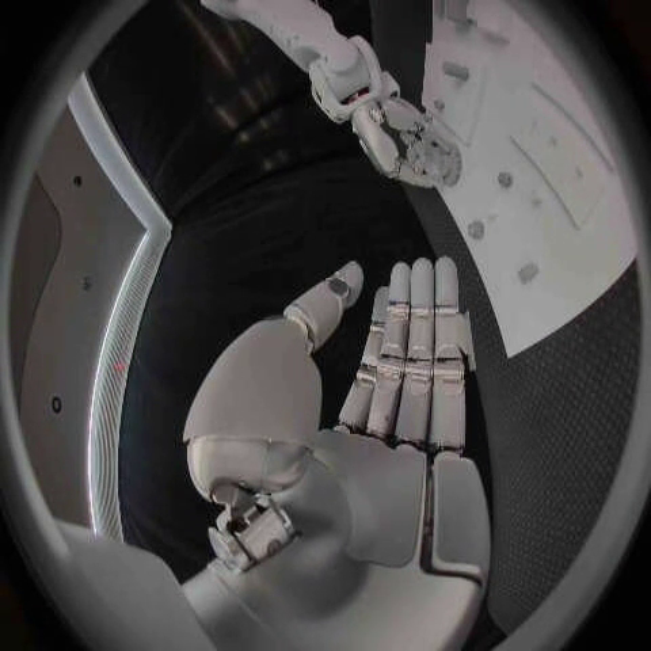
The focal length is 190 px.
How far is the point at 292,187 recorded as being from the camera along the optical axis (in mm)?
1214

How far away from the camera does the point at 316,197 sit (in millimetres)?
1107

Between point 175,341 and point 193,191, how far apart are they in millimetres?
1141

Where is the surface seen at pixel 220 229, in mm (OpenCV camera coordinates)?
(-831, -593, 1210)

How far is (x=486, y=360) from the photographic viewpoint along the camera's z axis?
0.225 metres

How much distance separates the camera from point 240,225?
1158 millimetres

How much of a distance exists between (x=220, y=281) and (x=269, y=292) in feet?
1.230

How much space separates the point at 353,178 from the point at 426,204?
0.999m

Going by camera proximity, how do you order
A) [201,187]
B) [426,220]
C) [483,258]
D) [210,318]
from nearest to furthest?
1. [483,258]
2. [426,220]
3. [210,318]
4. [201,187]

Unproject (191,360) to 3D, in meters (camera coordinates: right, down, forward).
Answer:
(-0.695, 0.139, 0.785)

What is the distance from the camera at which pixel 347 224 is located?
94.7cm

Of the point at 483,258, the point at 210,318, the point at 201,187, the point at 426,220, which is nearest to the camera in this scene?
the point at 483,258

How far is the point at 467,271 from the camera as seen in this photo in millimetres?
253

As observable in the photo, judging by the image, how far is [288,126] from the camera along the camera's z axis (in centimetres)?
101.4

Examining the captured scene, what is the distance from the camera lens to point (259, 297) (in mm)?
858

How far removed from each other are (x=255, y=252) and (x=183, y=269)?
2.253ft

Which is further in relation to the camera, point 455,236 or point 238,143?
point 238,143

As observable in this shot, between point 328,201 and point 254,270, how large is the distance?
1.877ft

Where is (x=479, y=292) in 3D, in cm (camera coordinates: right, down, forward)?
(23.6, -4.2, 23.0)

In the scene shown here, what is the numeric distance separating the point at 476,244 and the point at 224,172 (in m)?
1.721

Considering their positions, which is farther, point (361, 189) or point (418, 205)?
point (361, 189)

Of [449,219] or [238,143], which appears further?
[238,143]

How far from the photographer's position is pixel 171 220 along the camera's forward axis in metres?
1.343
